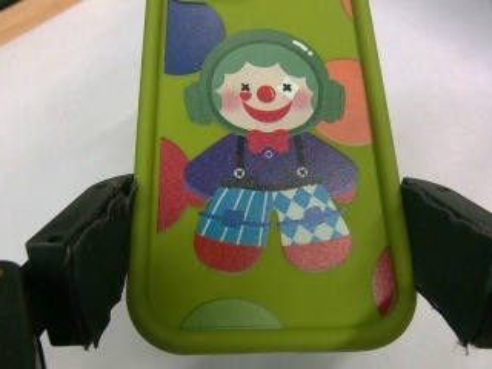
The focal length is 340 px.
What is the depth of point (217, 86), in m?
0.10
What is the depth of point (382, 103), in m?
0.09
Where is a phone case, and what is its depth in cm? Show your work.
Pixel: (269, 268)
Edges: (136, 176), (397, 176)
Apparent size = 397 − 136 = 261 px
Physical size ≈ 6.8 cm
Depth = focal length × physical size / apparent size = 340 × 6.8 / 261 = 8.9 cm
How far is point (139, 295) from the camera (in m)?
0.08
